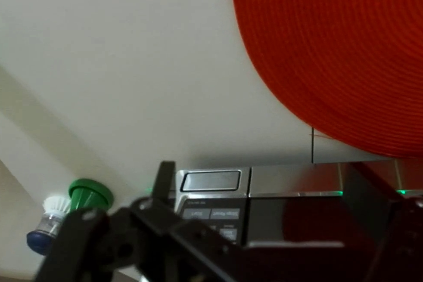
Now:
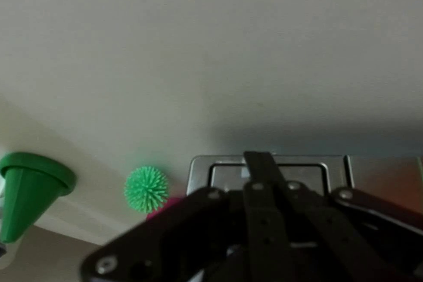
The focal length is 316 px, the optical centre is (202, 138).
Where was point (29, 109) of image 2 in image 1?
[95, 148]
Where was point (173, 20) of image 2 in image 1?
[166, 101]
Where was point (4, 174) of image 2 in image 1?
[71, 193]
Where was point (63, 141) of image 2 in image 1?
[110, 169]
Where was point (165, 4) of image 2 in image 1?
[162, 94]
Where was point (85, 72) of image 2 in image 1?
[126, 126]
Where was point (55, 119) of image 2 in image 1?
[108, 154]
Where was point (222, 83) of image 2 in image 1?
[191, 130]
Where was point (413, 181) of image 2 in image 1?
[283, 176]
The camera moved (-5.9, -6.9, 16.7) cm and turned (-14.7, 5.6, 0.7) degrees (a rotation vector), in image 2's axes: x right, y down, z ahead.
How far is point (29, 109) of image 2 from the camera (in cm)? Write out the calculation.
In image 1: (95, 148)
Lens distortion: small
Corrected for the turn = (95, 148) rotated by (14.7, -5.6, -0.7) degrees = (56, 66)
Disparity in y = 66 - 109 = -43 px
Pixels from centre = 66 - 138 = -72 px
Depth = (focal length * move down - pixels from centre * move ahead) / disparity = (316 * (-6.9) - (-72) * 16.7) / (-43) = (-2180.4 - (-1202.4)) / (-43) = -978 / (-43) = 22.7 cm
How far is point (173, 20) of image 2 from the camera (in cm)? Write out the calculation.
In image 1: (166, 101)
Lens distortion: small
Corrected for the turn = (166, 101) rotated by (14.7, -5.6, -0.7) degrees = (130, 14)
Disparity in x = 130 - 173 = -43 px
Pixels from centre = 130 - 202 = -72 px
Depth = (focal length * move right - pixels from centre * move ahead) / disparity = (316 * (-5.9) - (-72) * 16.7) / (-43) = (-1864.4 - (-1202.4)) / (-43) = -662 / (-43) = 15.4 cm
